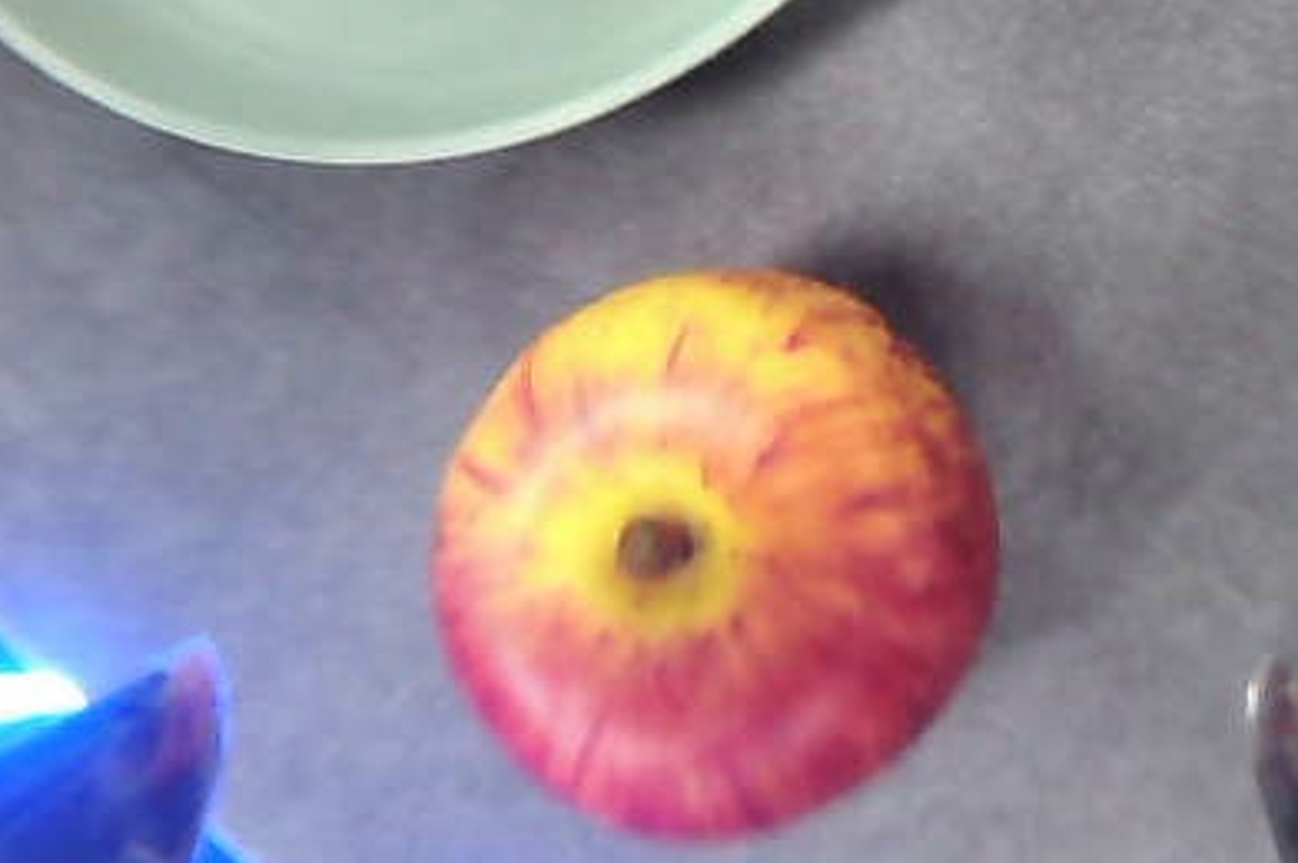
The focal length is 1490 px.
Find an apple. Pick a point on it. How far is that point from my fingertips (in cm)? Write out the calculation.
Where the fingertips would meet: at (745, 699), depth ≈ 13.4 cm
Apple: at (715, 546), depth ≈ 17.1 cm
Forward = object depth - fingertip depth = 17.1 - 13.4 = 3.7 cm
Right of the fingertips ≈ -0.3 cm
Down from the fingertips ≈ -1.0 cm
Straight-line distance = sqrt(forward^2 + right^2 + down^2) = sqrt(3.7^2 + (-0.3)^2 + (-1.0)^2) = 3.8 cm
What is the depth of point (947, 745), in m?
0.23
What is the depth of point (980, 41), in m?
0.23
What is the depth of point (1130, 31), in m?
0.22
